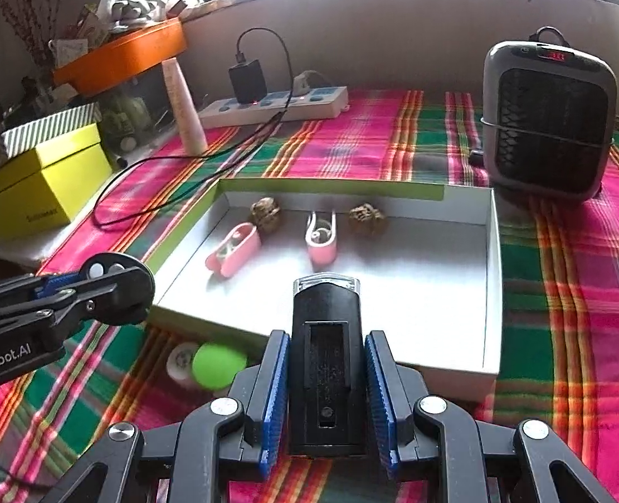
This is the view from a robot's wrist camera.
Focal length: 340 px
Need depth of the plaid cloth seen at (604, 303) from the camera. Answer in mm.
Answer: about 165 millimeters
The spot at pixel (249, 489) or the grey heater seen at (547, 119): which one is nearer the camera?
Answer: the spot at pixel (249, 489)
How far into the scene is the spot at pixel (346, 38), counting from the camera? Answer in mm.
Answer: about 515 millimeters
